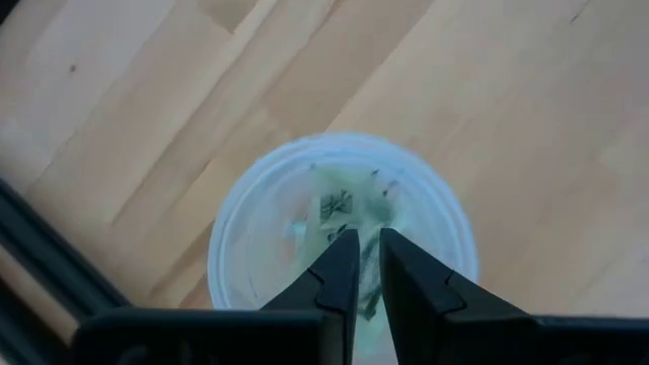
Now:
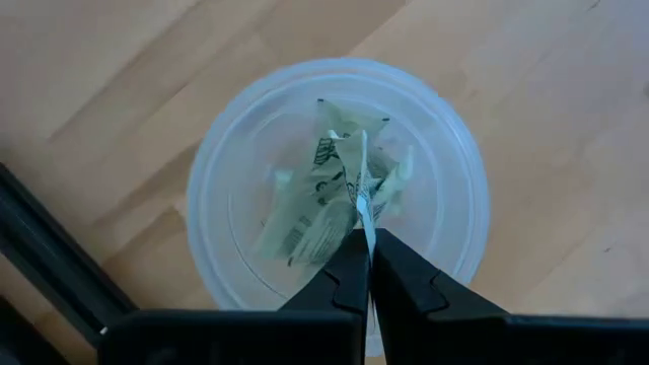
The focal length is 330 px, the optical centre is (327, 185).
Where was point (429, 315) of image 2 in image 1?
on the gripper
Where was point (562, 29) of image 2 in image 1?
[548, 46]
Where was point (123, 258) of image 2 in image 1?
hidden
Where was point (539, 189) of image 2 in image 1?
[558, 203]
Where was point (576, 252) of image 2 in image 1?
[614, 264]
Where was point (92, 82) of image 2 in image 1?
[138, 171]
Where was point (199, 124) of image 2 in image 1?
[225, 192]
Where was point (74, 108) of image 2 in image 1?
[127, 195]
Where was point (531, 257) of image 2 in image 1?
[563, 274]
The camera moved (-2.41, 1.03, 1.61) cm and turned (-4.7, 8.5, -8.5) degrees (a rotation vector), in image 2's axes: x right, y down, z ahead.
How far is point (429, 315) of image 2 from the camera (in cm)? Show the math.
Same point in image 1: it moves with the camera, so can't triangulate
Depth by eye ~ 5.6 cm
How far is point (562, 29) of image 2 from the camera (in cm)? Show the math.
Same point in image 1: (548, 46)
Lens distortion: small
With the camera's turn undone = (548, 46) rotated by (4.7, -8.5, 8.5) degrees = (507, 56)
Disparity in x = 507 - 562 = -55 px
Pixels from centre = 507 - 327 = 180 px
Depth = (focal length * move right - pixels from centre * move ahead) / disparity = (330 * (-2.41) - 180 * 1.61) / (-55) = (-795.3 - 289.8) / (-55) = -1085.1 / (-55) = 19.7 cm
